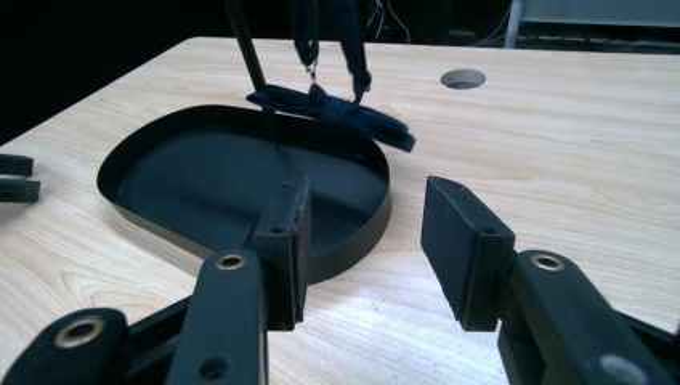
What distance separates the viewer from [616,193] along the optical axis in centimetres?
25.2

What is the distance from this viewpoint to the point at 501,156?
0.30 metres

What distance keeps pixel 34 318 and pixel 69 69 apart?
2.974 feet

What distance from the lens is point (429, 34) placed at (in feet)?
5.35

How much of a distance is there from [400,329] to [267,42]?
53.9 cm

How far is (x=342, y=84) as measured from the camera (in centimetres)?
44.0

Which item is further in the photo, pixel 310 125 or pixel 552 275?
pixel 310 125

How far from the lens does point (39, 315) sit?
260mm

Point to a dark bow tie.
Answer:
(337, 108)

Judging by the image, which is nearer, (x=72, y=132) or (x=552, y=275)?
(x=552, y=275)

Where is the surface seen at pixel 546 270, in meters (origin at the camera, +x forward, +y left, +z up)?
(0.065, -0.039, -0.015)

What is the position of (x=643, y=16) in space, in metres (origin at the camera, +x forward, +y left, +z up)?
(1.203, -1.054, 0.607)

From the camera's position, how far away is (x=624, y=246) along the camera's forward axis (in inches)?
8.73

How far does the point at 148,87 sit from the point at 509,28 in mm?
1387

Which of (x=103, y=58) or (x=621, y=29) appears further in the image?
(x=621, y=29)

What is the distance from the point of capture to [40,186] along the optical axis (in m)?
0.39

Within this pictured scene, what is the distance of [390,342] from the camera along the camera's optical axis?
0.20 metres

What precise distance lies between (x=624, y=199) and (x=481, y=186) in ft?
0.31
